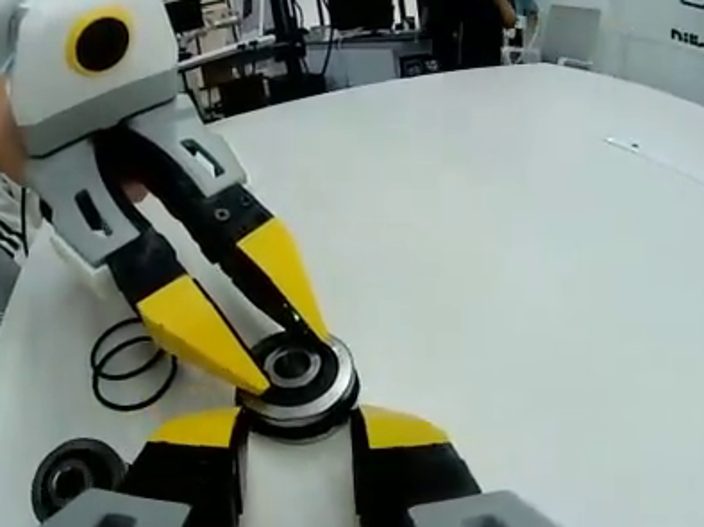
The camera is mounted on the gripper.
nearer the camera, point column 438, row 286 or point column 152, row 397: Point column 152, row 397.
further back: point column 59, row 290 or point column 286, row 317: Point column 59, row 290.
camera-to-point column 277, row 374 distance: 12cm.
camera depth of point column 243, row 156: 38cm.
3D distance between point column 286, row 317 and point column 277, row 374: 2cm.
point-to-point distance point column 59, row 290–point column 152, row 397: 14cm.
point column 424, row 379 z distance from camera: 14cm.
